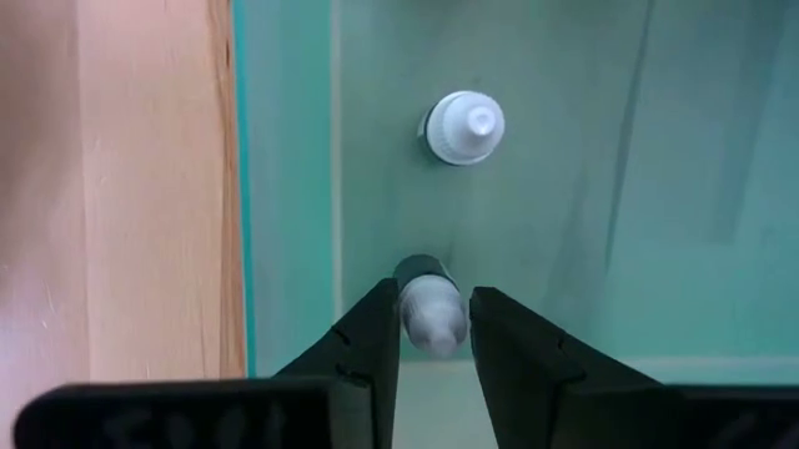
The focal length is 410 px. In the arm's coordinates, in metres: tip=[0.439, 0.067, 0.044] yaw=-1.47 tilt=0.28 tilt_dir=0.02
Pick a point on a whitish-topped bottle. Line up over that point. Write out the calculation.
Whitish-topped bottle: at (432, 309)
Spot straight below the gripper: (440, 298)
Offset right in the image ≈ -0.003 m
Offset up in the image ≈ -0.001 m
Image right, in the arm's axes = (cos(yaw), sin(yaw)) = (cos(-1.47), sin(-1.47)) = (0.101, -0.995)
Image up, in the arm's axes = (-sin(yaw), cos(yaw)) = (0.995, 0.101)
Move = offset right × image right + offset up × image up = -0.003 × (0.101, -0.995) + (-0.001) × (0.995, 0.101) = (-0.001, 0.003) m
Goal = tip + move = (0.439, 0.067) + (-0.001, 0.003) = (0.438, 0.070) m
Length of the move = √((-0.001)² + 0.003²) = 0.003 m
Lined up to begin with (within 0.02 m)? 0.003 < 0.02, so yes
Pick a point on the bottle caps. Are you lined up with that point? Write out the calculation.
Bottle caps: at (465, 127)
Spot straight below the gripper: (440, 298)
Offset right in the image ≈ 0.003 m
Offset up in the image ≈ 0.042 m
Image right, in the arm's axes = (cos(yaw), sin(yaw)) = (cos(-1.47), sin(-1.47)) = (0.101, -0.995)
Image up, in the arm's axes = (-sin(yaw), cos(yaw)) = (0.995, 0.101)
Move = offset right × image right + offset up × image up = 0.003 × (0.101, -0.995) + 0.042 × (0.995, 0.101) = (0.042, 0.001) m
Goal = tip + move = (0.439, 0.067) + (0.042, 0.001) = (0.481, 0.068) m
Length of the move = √(0.042² + 0.001²) = 0.042 m
Lined up (within 0.02 m)? 0.042 ≥ 0.02, so no
